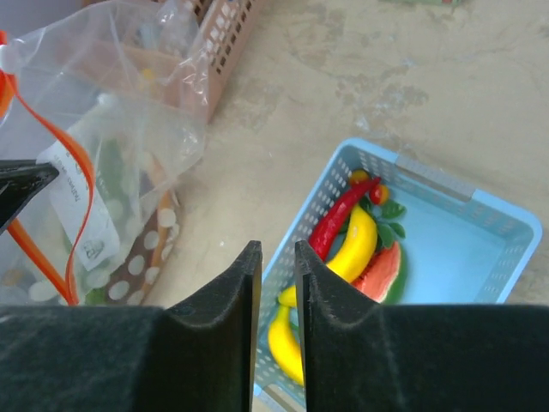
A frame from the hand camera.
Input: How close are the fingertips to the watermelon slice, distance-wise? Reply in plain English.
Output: Looks like 26.4 centimeters.
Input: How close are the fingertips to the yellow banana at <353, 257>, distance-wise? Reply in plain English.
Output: Looks like 25.1 centimeters.
